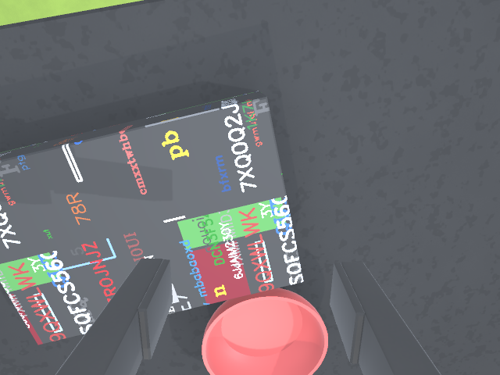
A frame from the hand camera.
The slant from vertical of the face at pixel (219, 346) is 42 deg.
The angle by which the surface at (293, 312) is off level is 0 deg.
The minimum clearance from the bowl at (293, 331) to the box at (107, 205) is 1.0 cm.
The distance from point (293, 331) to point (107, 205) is 15.6 cm.
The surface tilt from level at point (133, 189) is 0 deg.
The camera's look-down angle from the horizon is 69 deg.
